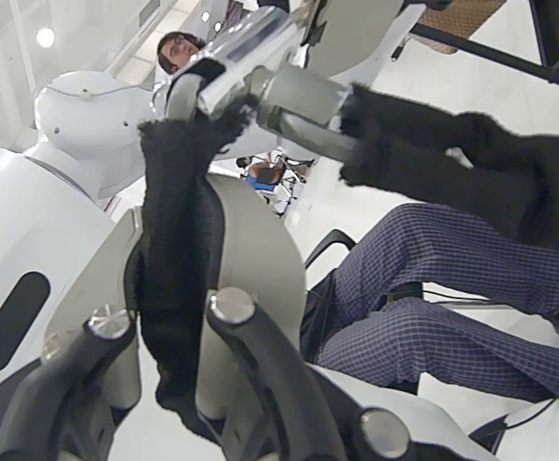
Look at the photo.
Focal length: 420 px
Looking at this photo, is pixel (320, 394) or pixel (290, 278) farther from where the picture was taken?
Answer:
Given pixel (320, 394) and pixel (290, 278), the farther one from the lens is pixel (290, 278).
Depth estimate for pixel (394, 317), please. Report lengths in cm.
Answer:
The range from the camera to pixel (394, 317) is 99.2 cm.
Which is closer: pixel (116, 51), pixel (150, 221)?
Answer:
Of pixel (116, 51) and pixel (150, 221), the one in front from the camera's view is pixel (150, 221).
